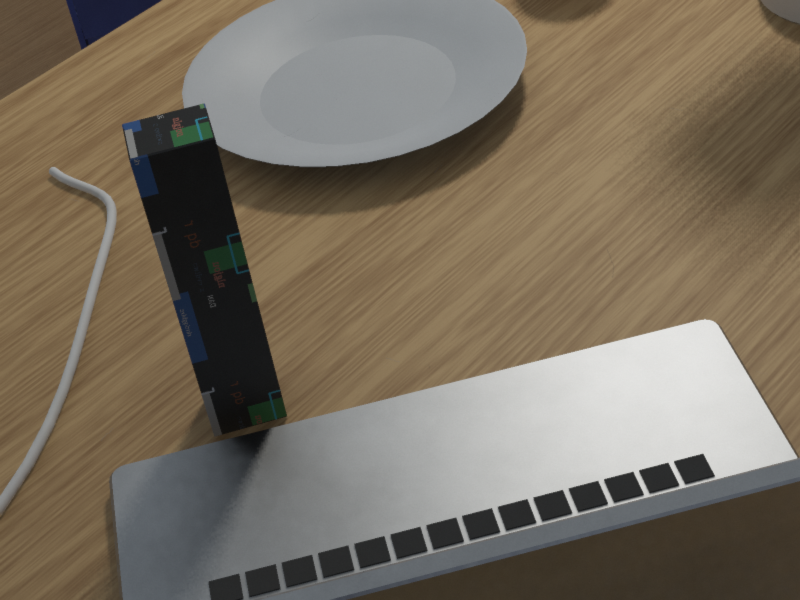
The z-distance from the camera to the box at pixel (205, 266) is 77.0 cm.
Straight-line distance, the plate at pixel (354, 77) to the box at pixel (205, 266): 37.8 cm.
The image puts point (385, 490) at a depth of 78.1 cm.
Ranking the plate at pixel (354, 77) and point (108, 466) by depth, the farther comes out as the plate at pixel (354, 77).
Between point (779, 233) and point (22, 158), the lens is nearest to point (779, 233).
